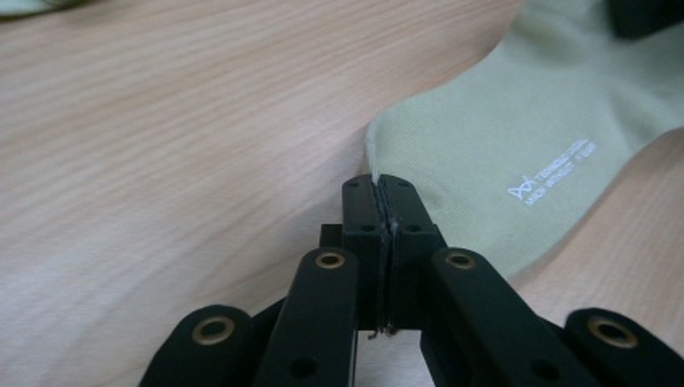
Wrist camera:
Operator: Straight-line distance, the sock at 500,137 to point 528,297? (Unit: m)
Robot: 0.065m
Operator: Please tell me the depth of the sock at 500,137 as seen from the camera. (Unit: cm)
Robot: 14.3cm
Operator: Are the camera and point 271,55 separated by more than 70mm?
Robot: yes
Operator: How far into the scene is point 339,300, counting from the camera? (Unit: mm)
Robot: 60mm
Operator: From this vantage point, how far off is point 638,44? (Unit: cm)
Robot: 16.1cm
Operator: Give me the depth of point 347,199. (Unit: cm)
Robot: 9.2cm
